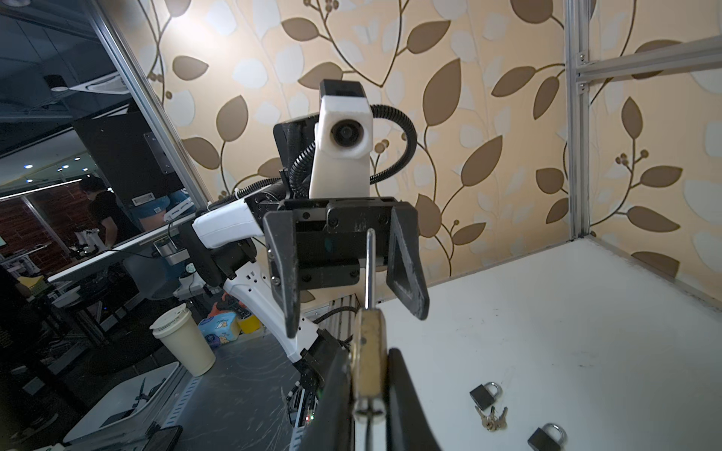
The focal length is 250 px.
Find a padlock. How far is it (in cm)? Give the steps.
Position in the image: (540, 434)
Edge pixels: (530, 437), (566, 437)
Size in pixels = 566 − 530 = 36 px
Physical size ≈ 5.1 cm
Distance = focal length × physical size ÷ size in pixels = 250 × 5.1 ÷ 36 = 35.4 cm
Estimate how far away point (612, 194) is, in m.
0.655
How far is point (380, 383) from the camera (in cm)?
7.3
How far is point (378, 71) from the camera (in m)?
0.629
